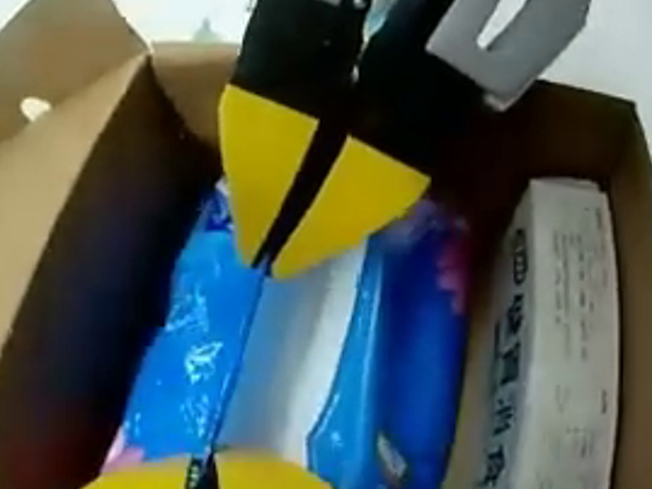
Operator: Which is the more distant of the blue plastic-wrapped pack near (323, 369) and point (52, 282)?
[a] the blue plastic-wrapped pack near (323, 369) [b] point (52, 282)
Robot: a
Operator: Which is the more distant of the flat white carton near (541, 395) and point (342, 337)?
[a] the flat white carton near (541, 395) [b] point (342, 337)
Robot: b
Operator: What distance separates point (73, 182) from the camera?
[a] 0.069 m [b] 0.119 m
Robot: b
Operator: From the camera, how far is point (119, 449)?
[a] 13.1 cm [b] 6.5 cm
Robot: a
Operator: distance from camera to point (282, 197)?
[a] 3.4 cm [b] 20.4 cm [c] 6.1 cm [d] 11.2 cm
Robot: d
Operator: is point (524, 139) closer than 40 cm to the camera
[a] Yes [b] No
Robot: a
